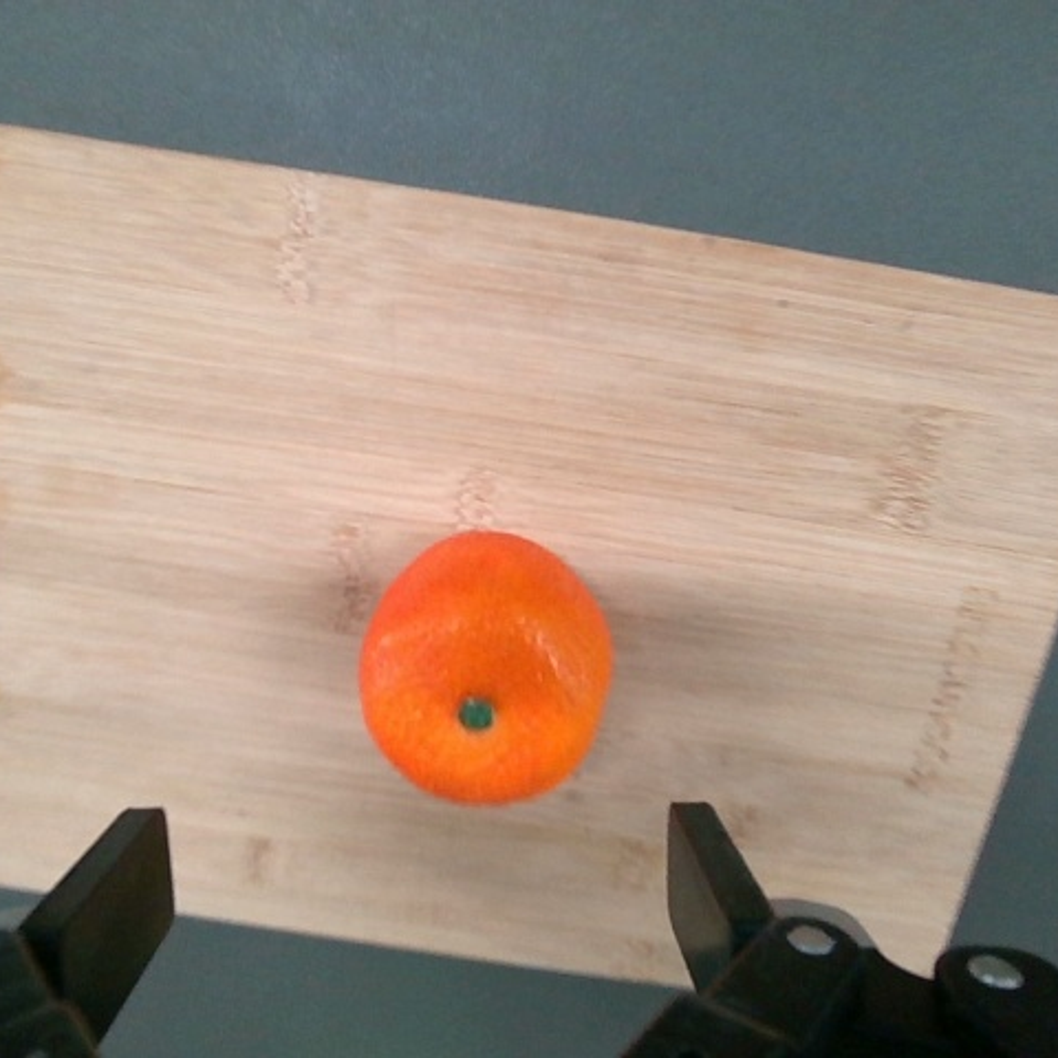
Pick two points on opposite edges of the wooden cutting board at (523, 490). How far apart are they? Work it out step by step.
Real size ≈ 23.7 cm
Endpoints: (452, 953), (566, 214)
Apparent size = √((566 − 452)² + (953 − 214)²) = 748 px
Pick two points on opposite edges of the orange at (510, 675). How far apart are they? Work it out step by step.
Real size ≈ 6.1 cm
Endpoints: (367, 636), (603, 700)
Apparent size = √((603 − 367)² + (700 − 636)²) = 245 px
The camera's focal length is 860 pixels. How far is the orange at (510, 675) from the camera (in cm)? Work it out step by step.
Distance = focal length × real size / apparent size = 860 × 6.1 / 245 = 21.4 cm
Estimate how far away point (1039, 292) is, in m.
0.245
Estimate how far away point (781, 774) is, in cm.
27.0
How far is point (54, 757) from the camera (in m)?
0.275
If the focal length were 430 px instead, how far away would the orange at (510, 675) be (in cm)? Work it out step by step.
Distance = focal length × real size / apparent size = 430 × 6.1 / 245 = 10.7 cm
